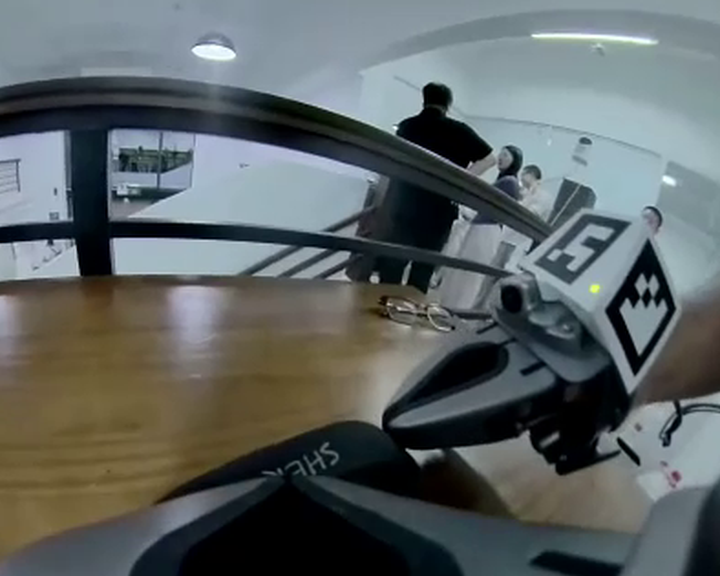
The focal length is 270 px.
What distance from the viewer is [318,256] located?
2.32 meters

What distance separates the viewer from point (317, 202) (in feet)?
7.21

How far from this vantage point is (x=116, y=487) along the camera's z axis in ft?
0.28

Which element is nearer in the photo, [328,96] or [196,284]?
[196,284]

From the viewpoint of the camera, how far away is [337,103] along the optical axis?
3192 mm

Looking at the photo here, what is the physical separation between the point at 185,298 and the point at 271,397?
0.19 metres

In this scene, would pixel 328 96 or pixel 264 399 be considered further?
pixel 328 96

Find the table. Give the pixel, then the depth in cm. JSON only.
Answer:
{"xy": [57, 390], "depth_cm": 11.4}

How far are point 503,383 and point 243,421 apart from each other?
16.9 cm

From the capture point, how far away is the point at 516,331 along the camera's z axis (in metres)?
0.18

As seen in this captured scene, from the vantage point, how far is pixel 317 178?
2.15 meters

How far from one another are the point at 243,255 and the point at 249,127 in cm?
166.8

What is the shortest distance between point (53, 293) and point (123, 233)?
0.17 metres

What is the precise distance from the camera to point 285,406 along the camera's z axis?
196mm

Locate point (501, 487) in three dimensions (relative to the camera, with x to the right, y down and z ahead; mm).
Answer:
(131, 158, 196)

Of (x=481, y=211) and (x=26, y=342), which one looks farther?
(x=481, y=211)

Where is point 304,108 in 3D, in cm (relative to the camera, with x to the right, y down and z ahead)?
(-7.5, -29.9, 42.7)

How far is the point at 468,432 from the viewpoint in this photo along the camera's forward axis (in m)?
0.14
